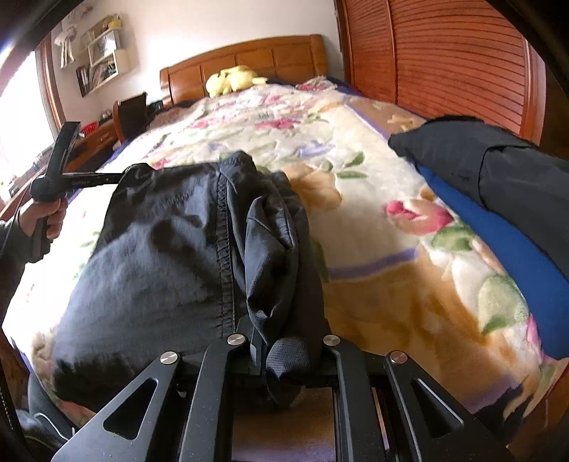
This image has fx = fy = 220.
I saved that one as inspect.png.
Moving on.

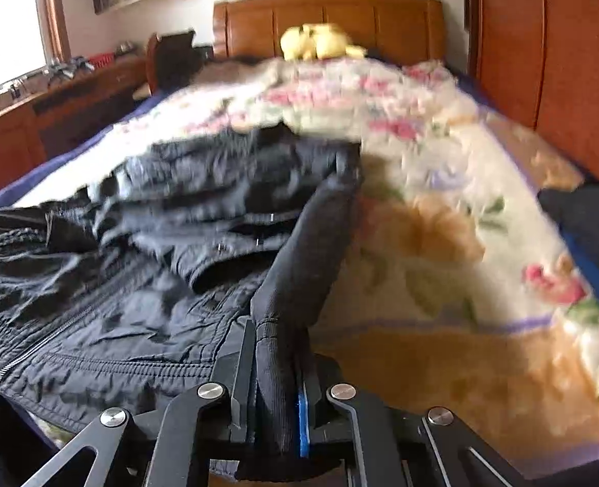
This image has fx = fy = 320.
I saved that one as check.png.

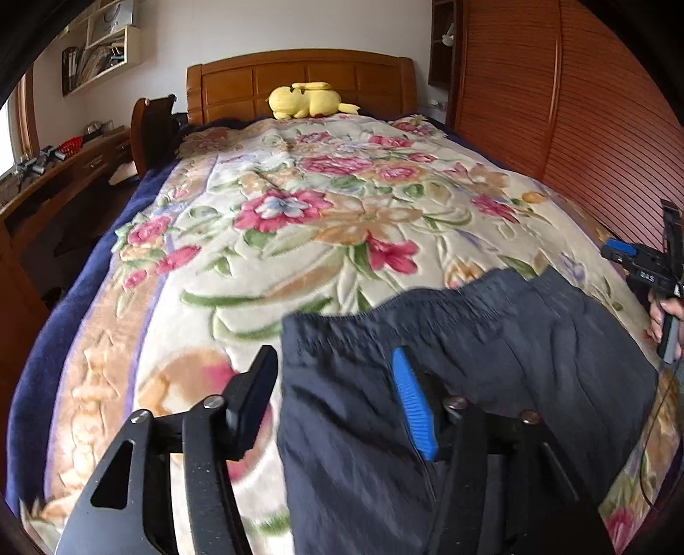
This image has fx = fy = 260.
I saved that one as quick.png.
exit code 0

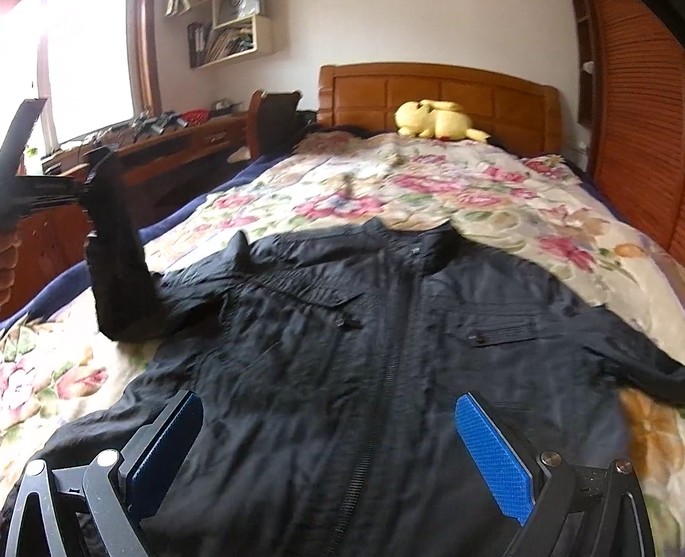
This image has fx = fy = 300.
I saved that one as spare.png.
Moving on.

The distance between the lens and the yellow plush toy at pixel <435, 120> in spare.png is 130 cm.
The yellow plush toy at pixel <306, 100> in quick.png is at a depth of 108 cm.
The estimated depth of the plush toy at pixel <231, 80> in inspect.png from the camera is 123 cm.
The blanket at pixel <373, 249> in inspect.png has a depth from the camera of 21 cm.
